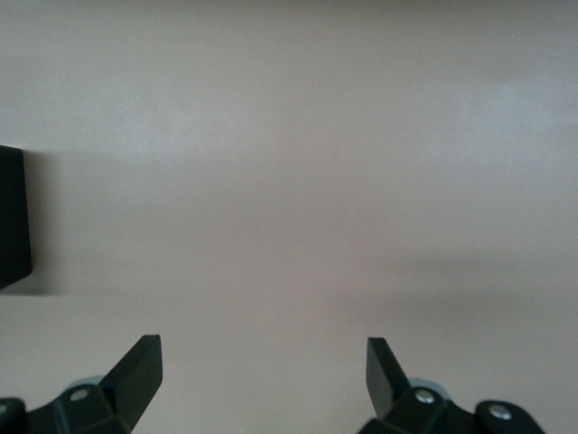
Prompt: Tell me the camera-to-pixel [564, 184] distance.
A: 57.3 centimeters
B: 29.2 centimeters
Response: A: 57.3 centimeters

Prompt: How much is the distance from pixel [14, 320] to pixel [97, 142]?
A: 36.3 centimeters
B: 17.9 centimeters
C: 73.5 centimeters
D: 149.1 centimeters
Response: A: 36.3 centimeters

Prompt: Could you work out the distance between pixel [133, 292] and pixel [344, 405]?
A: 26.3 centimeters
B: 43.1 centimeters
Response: B: 43.1 centimeters

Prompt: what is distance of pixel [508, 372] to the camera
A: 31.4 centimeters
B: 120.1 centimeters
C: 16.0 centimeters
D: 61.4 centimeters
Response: D: 61.4 centimeters

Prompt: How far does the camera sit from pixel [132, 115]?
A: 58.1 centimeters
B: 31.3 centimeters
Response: A: 58.1 centimeters

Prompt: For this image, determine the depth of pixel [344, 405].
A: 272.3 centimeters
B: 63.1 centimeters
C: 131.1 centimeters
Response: B: 63.1 centimeters

